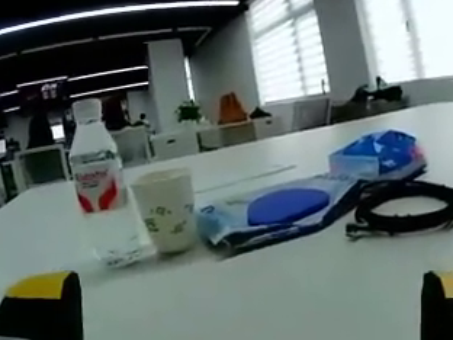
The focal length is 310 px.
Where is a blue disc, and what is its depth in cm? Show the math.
Position in the image: (282, 207)
Edge pixels: (249, 210), (329, 201)
Size in the image = sqrt((329 - 249)^2 + (210 - 201)^2) = 81 px
Actual size: about 9.9 cm
Distance = focal length * actual size / size in the image = 310 * 9.9 / 81 = 37.9 cm
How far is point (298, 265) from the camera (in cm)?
25.3
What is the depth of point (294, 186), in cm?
43.6
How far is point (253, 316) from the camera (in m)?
0.190
